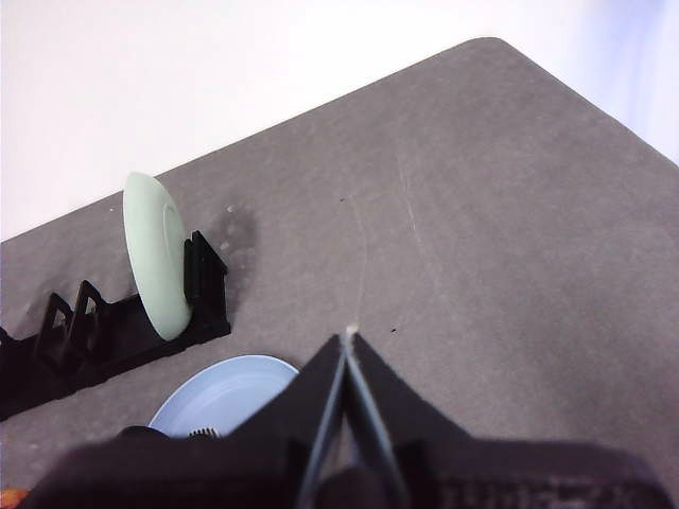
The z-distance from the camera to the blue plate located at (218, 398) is 20.6 inches.
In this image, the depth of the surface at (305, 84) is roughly 33.5 inches.
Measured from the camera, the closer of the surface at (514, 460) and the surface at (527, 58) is the surface at (514, 460).
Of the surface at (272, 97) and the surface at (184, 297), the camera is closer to the surface at (184, 297).
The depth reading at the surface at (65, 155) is 32.6 inches.
